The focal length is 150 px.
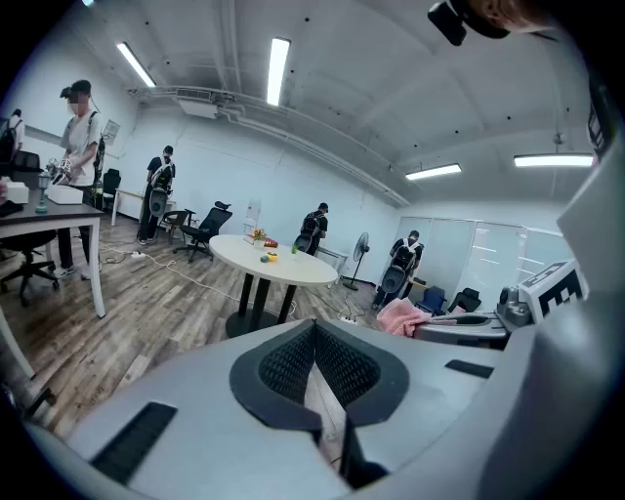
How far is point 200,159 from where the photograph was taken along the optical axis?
2.736 meters

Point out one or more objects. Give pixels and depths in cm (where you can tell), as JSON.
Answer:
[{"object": "pink cloth", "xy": [399, 315], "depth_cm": 15.9}, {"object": "round white worktop", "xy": [302, 267]}, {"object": "standing fan", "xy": [359, 252], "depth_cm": 381.0}, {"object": "wood floor", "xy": [147, 312]}]

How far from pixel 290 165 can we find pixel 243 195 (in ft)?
4.536

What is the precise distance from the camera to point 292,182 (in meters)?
3.525

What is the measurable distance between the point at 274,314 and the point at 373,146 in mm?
4724

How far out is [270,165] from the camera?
3291 mm

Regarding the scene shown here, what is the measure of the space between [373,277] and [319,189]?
3245mm

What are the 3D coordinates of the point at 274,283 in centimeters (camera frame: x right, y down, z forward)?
(-65.0, 61.1, 246.5)

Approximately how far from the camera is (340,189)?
3.937 meters

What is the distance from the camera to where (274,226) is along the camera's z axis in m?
3.549

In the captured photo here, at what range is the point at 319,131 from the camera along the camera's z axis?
311.8 cm

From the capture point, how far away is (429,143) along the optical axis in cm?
250.7

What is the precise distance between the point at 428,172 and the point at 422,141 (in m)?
0.908

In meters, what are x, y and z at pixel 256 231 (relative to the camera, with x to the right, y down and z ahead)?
(-0.441, -0.127, 1.114)

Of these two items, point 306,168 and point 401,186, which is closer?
point 306,168

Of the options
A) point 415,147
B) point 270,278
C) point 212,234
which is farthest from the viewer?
point 415,147

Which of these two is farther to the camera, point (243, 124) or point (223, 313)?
point (243, 124)

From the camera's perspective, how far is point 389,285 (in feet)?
8.760
